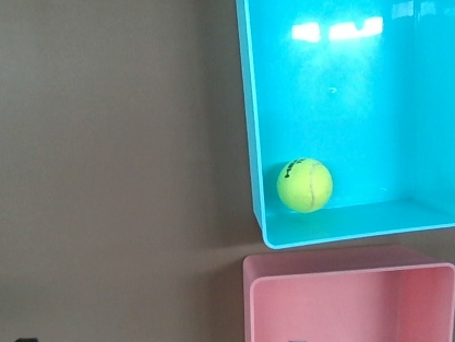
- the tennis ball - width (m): 0.06
